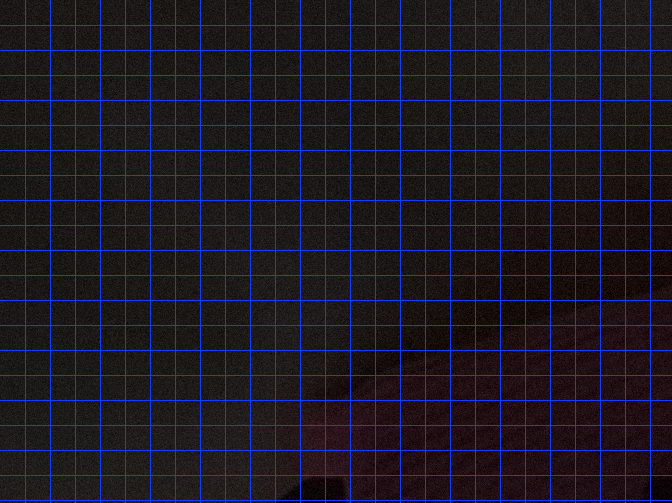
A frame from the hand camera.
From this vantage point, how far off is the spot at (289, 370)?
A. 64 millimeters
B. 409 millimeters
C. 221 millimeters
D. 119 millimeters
D.

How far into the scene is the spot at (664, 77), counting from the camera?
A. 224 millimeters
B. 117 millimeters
B.

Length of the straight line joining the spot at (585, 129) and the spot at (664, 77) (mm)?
11 millimeters.

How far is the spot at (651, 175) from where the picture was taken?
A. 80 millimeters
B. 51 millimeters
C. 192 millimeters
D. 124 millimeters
D.

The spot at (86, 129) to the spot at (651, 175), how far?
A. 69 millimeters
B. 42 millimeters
A.

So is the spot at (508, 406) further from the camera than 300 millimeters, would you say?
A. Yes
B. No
B.

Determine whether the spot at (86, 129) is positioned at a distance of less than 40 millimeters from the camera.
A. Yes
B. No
B.

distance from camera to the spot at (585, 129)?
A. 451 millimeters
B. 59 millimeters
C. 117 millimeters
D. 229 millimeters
C.

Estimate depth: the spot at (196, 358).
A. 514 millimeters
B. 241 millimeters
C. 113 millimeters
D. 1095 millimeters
C.

